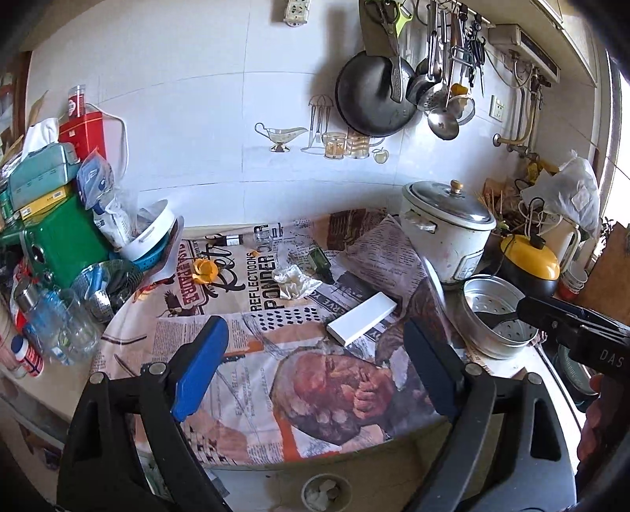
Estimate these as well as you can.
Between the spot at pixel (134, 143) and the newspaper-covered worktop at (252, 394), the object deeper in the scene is the spot at pixel (134, 143).
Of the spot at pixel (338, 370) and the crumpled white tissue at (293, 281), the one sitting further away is the crumpled white tissue at (293, 281).
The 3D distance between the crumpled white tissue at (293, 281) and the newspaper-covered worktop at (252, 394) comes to 24.0 centimetres.
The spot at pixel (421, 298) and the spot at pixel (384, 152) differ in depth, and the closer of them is the spot at pixel (421, 298).
